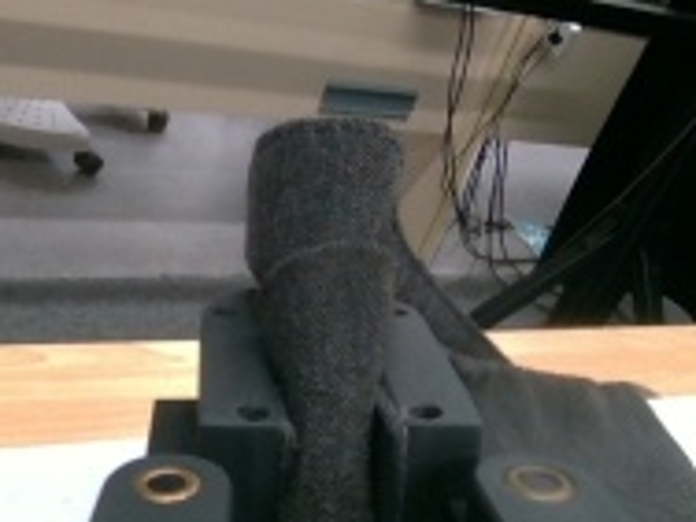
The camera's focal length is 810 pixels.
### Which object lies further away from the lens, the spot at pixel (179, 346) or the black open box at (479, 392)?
No black open box in this image.

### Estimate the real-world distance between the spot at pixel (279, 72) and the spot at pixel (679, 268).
89.2 centimeters.

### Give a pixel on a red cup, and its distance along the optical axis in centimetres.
Not in frame.

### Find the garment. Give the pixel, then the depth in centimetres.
(327, 216), 9.8 centimeters

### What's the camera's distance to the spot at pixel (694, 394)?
64.3 centimeters.

